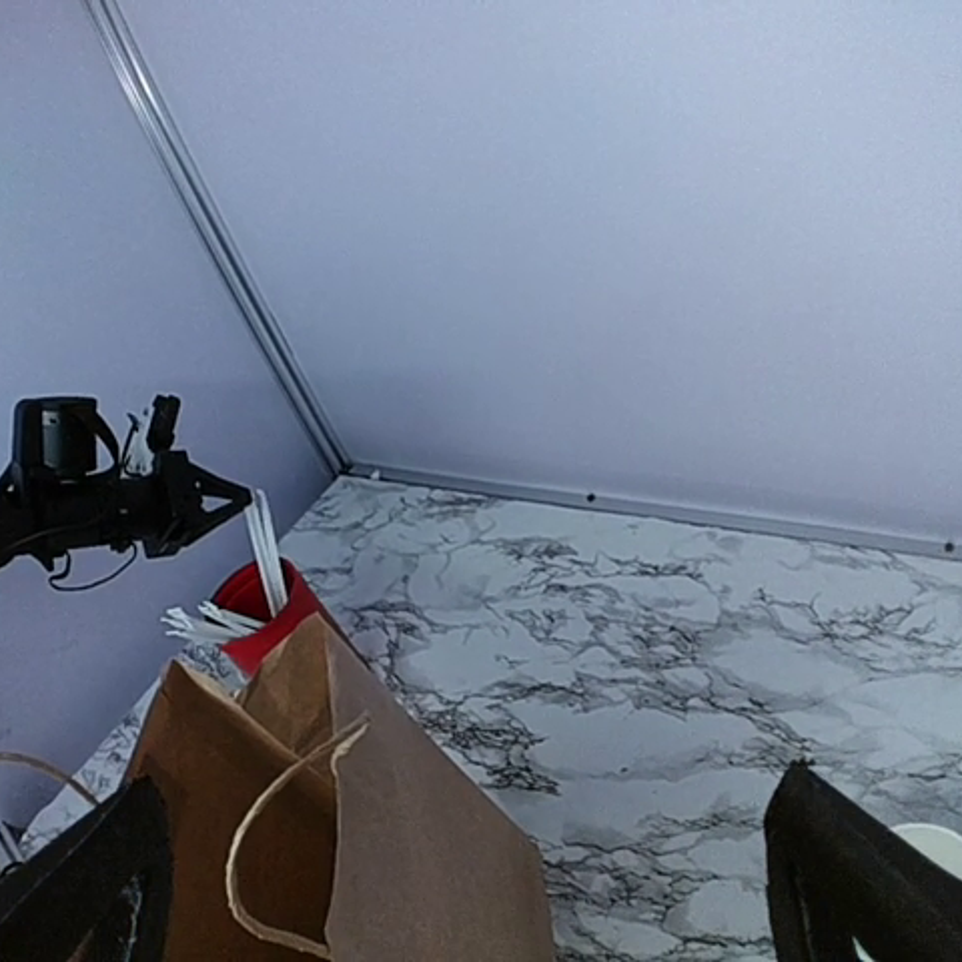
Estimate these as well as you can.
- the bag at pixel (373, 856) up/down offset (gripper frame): 14.1 centimeters down
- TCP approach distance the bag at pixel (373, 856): 8.3 centimeters
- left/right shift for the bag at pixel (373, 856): 3.4 centimeters to the left
